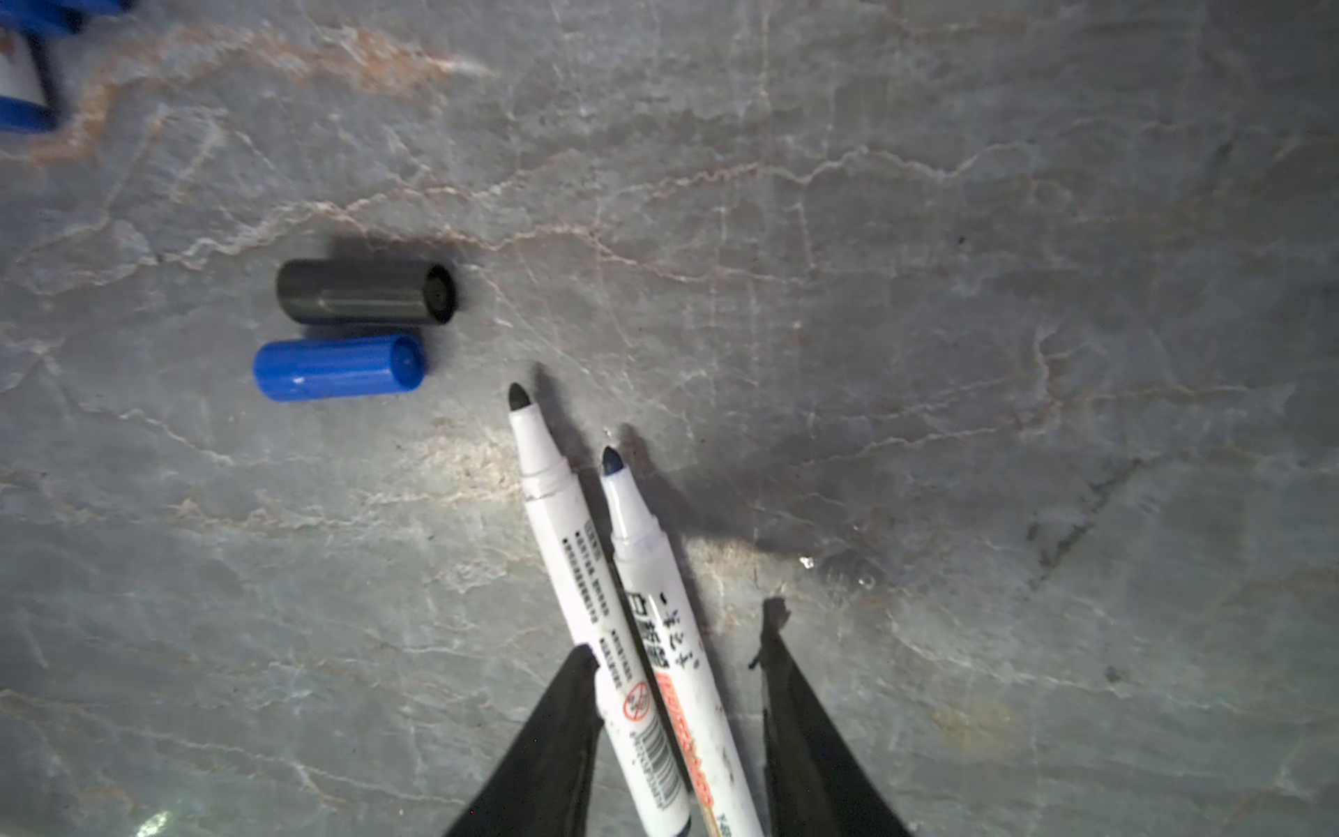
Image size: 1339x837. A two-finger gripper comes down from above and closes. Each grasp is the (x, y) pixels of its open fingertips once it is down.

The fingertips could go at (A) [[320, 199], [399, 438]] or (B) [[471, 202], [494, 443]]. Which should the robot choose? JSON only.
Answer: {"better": "A", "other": "slips"}

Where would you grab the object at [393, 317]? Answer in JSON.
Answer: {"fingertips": [[351, 203], [389, 438]]}

